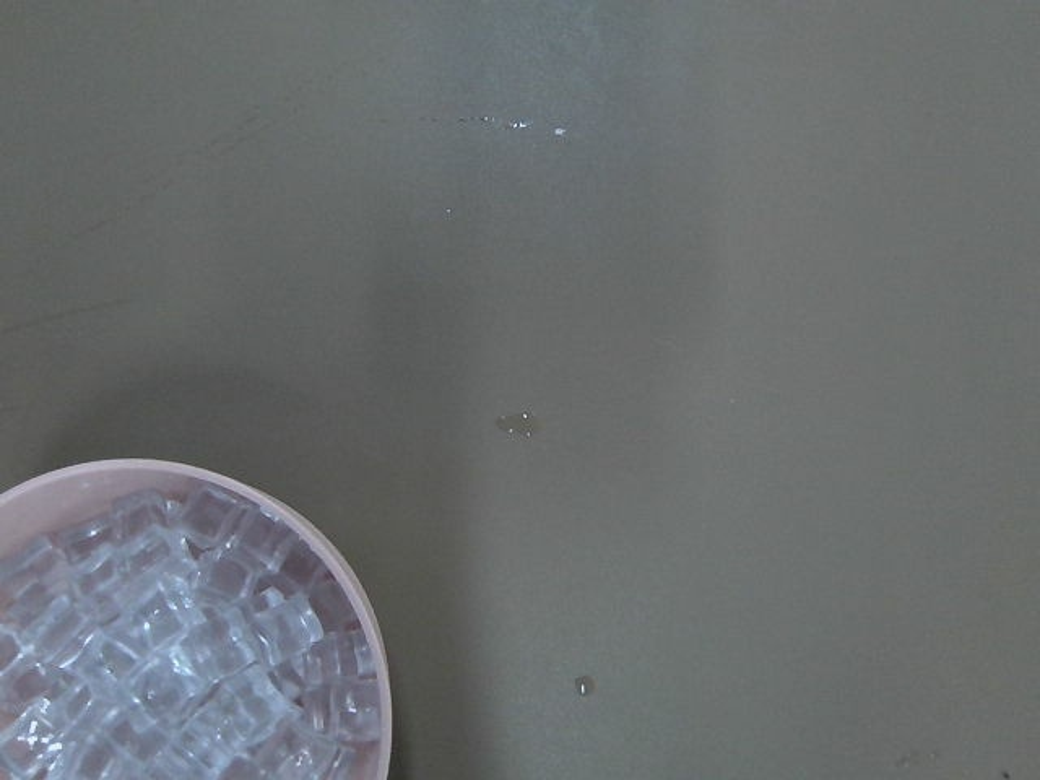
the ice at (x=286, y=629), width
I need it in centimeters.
2.5 centimetres
